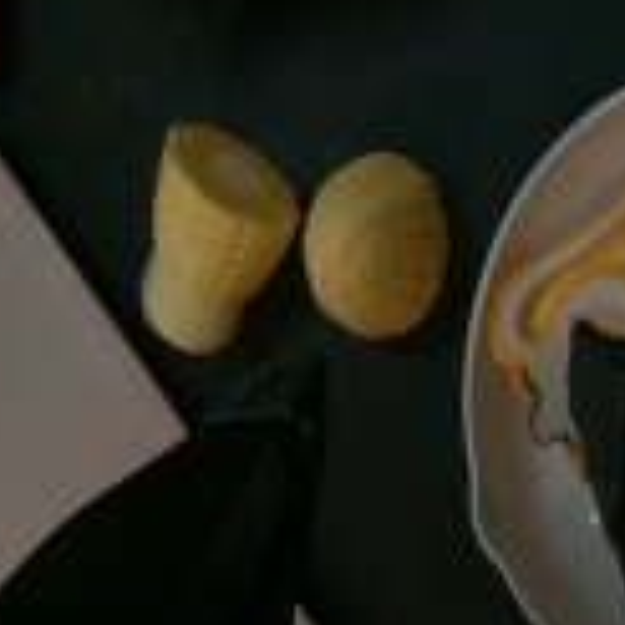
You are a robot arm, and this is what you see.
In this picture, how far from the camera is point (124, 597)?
3.2 inches
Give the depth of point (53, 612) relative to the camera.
3.1 inches
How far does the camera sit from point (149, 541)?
3.5 inches
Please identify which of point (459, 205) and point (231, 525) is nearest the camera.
point (231, 525)
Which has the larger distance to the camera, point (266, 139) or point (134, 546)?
point (266, 139)
